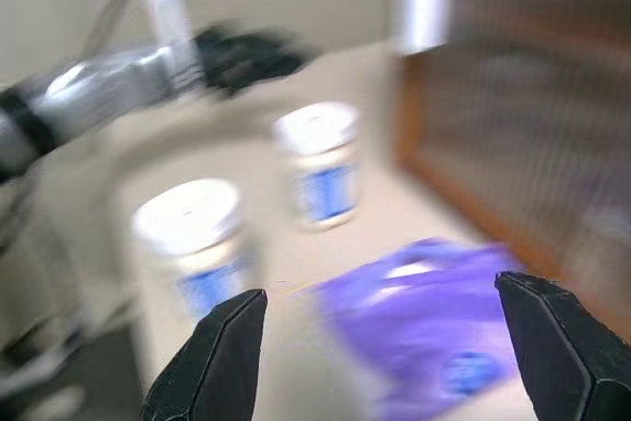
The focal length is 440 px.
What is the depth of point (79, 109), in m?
0.374
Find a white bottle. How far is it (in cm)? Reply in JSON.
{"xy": [319, 132], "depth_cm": 35.5}
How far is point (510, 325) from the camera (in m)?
0.105
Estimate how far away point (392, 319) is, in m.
0.253
